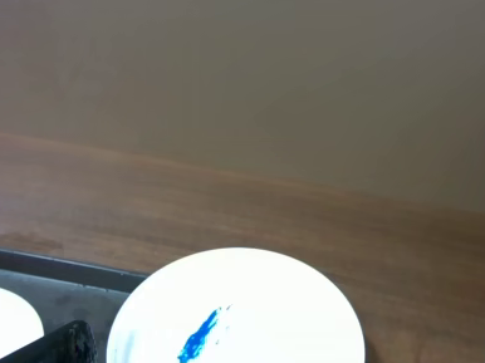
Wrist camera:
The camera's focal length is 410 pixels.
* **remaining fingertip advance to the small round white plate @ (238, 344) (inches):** 6.4
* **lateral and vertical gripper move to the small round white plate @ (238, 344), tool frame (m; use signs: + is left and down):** 0.042, 0.165
